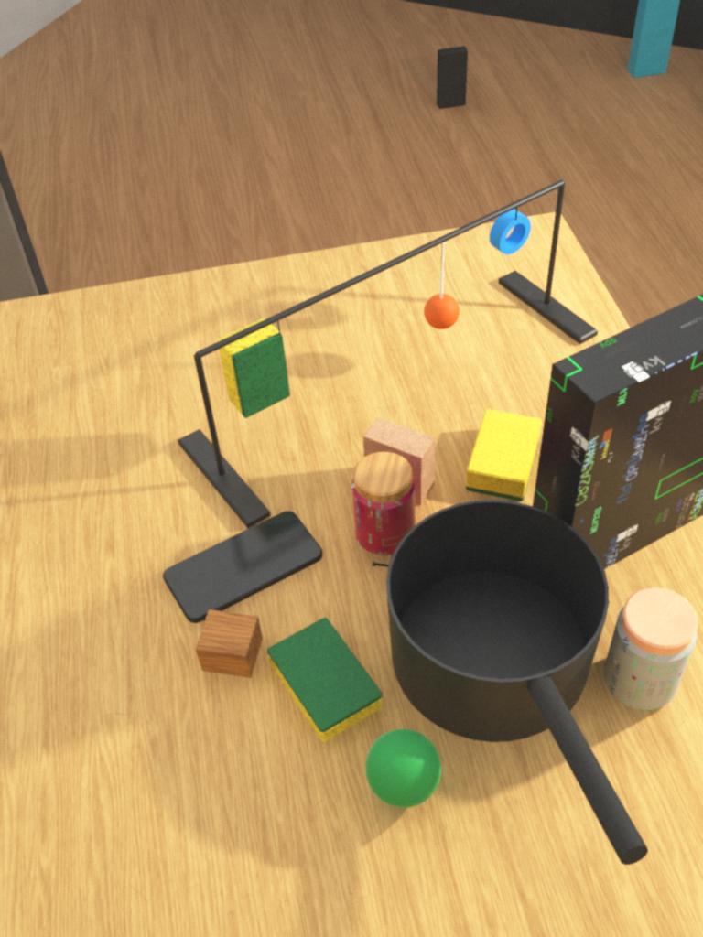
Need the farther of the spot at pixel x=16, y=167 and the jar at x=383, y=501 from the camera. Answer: The spot at pixel x=16, y=167 is the farther one.
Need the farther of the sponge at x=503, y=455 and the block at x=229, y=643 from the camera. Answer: The sponge is the farther one.
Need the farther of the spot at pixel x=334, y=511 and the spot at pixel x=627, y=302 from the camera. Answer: The spot at pixel x=627, y=302 is the farther one.
